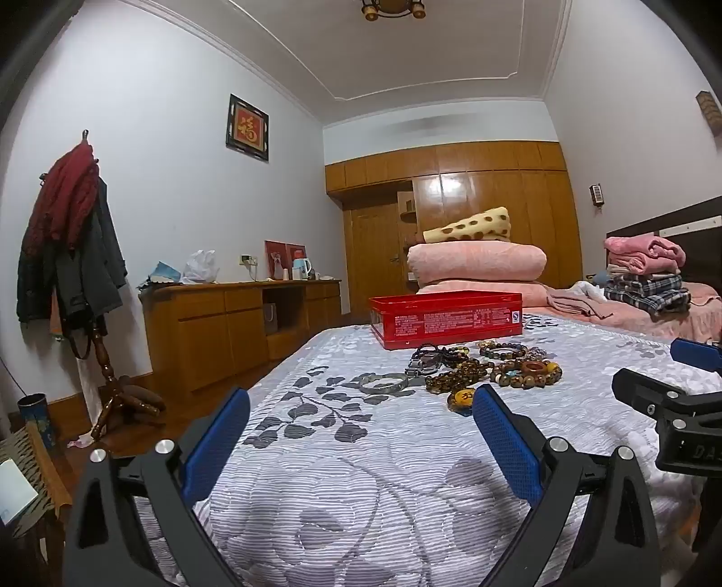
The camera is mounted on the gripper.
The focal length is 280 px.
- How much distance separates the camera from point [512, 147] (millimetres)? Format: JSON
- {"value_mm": 2964}
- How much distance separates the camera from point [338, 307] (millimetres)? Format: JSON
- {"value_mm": 3190}
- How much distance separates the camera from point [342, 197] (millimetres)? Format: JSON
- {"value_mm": 4185}
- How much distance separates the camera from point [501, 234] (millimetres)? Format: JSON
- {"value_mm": 1181}
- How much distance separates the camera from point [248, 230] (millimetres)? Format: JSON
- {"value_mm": 2469}
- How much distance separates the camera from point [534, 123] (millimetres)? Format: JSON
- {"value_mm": 2796}
